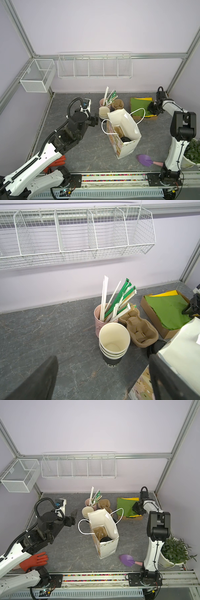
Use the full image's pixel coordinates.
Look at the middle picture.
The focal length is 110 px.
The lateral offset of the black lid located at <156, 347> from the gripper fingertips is 19.7 centimeters to the right.
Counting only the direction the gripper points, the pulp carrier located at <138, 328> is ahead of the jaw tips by 30.9 centimeters.
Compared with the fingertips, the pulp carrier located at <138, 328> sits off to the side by 16.2 centimeters to the right.
